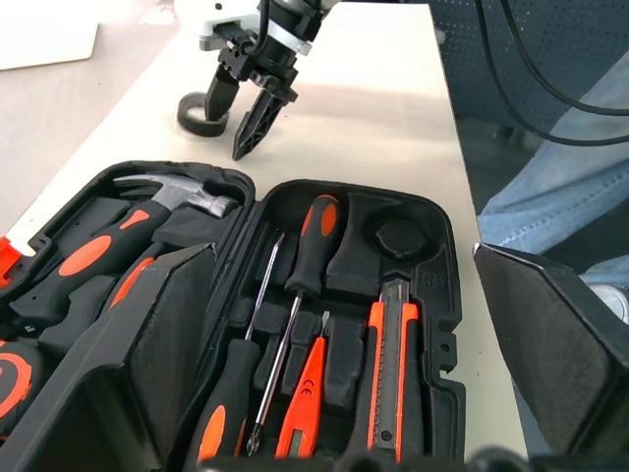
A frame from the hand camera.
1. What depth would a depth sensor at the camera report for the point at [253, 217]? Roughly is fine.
28 cm
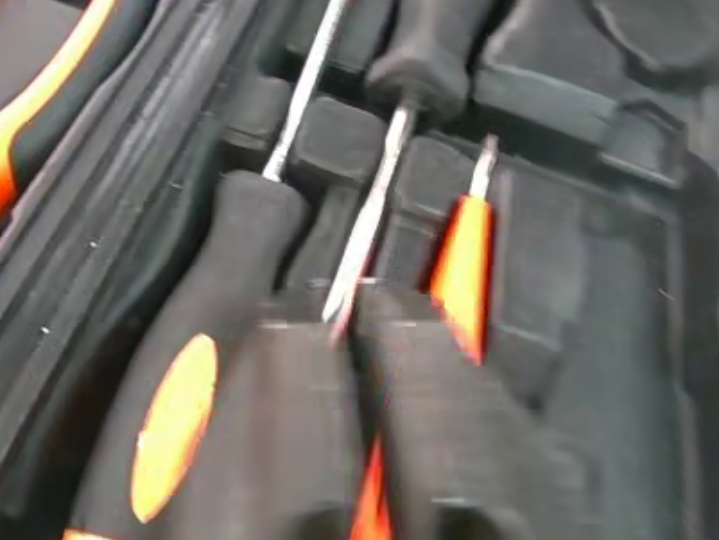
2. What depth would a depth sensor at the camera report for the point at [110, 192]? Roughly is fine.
13 cm
